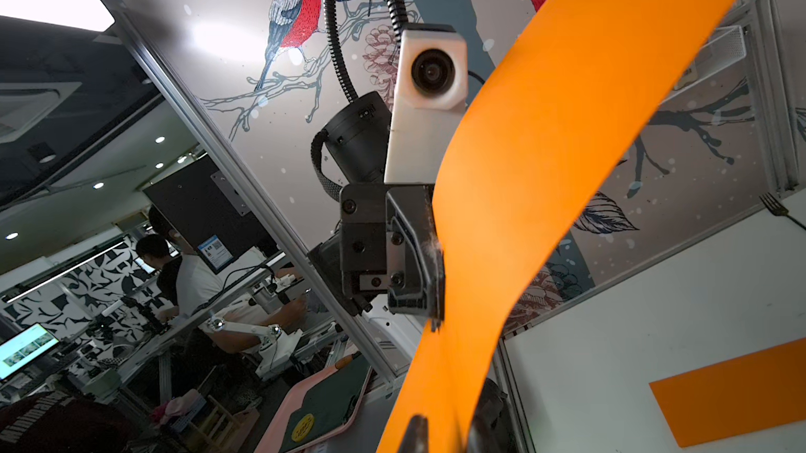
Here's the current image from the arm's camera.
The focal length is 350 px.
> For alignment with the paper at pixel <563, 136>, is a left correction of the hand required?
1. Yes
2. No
2
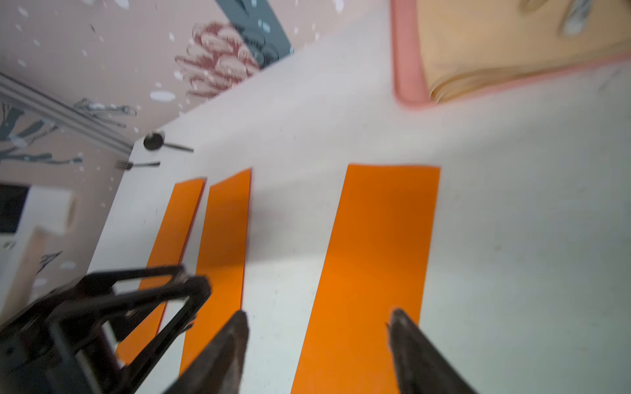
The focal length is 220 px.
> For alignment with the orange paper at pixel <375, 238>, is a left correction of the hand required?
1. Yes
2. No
2
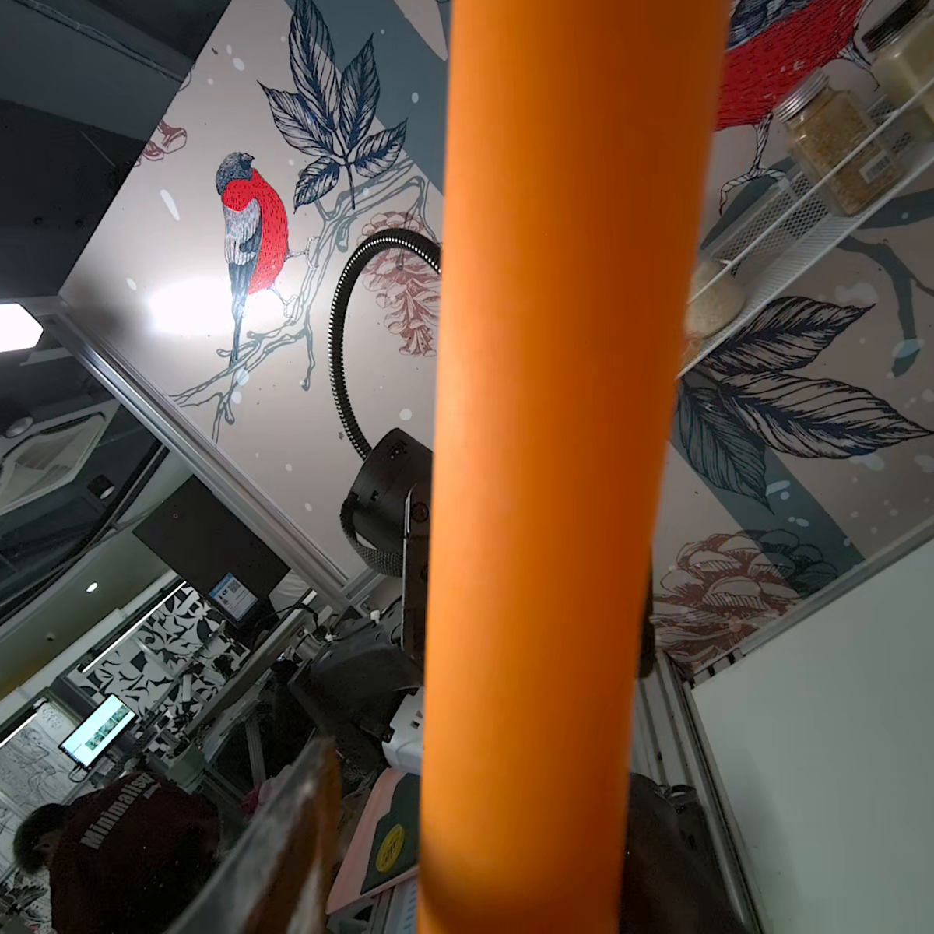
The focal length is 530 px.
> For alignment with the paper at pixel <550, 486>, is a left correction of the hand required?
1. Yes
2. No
2
